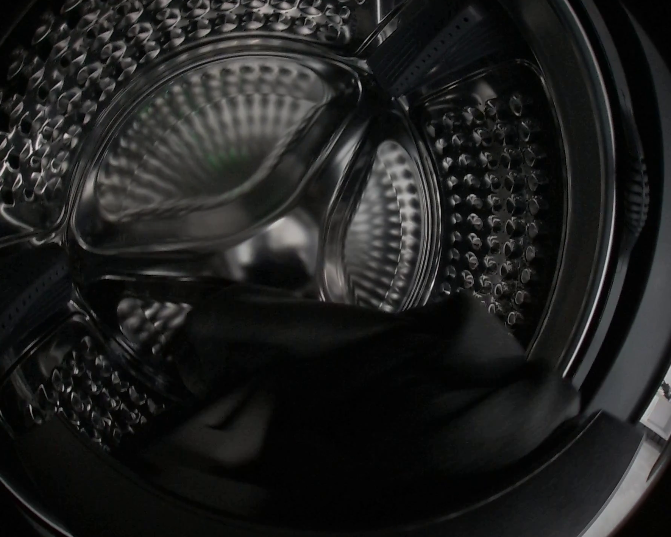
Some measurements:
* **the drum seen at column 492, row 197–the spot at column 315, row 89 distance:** 26cm.
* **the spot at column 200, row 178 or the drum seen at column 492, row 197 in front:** The spot at column 200, row 178.
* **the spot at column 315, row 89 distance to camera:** 18cm.
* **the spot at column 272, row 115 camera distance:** 17cm.
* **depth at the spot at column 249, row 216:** 17cm.
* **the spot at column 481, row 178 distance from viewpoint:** 20cm.
